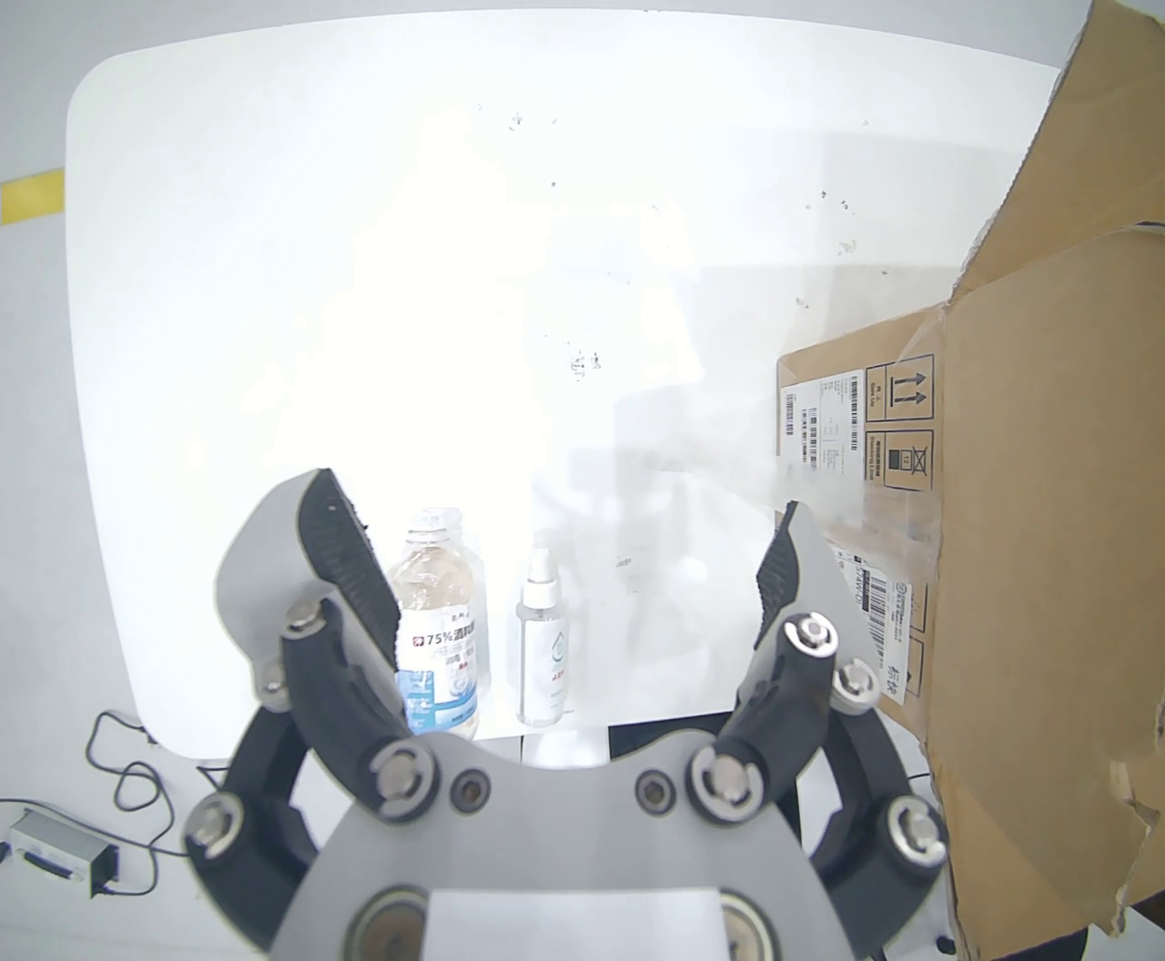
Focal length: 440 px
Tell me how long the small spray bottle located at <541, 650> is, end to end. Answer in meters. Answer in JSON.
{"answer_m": 0.154}

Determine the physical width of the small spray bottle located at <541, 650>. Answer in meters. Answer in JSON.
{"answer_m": 0.038}

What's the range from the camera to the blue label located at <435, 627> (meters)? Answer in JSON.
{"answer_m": 0.301}

